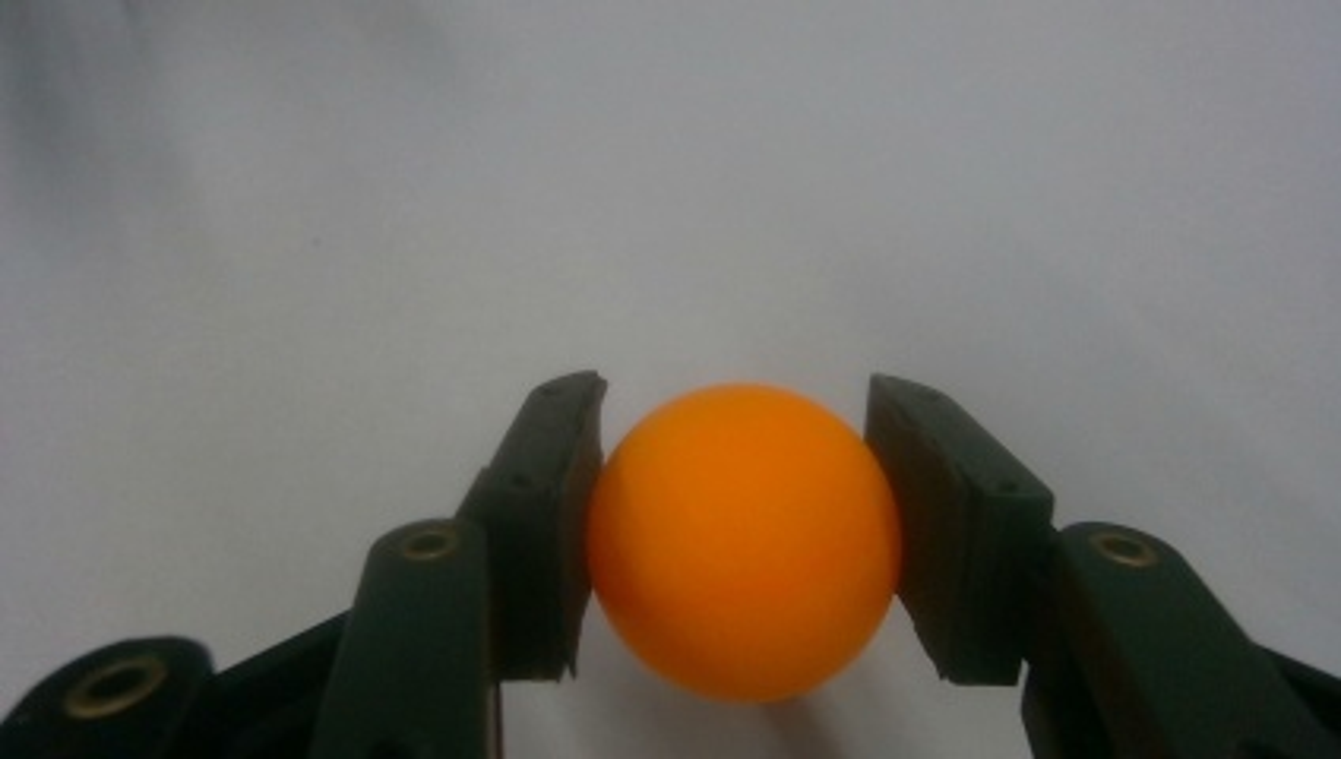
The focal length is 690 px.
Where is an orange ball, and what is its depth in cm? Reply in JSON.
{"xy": [741, 621], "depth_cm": 7.1}
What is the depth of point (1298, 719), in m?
0.047
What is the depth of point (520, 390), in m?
0.155
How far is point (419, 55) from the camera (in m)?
0.215
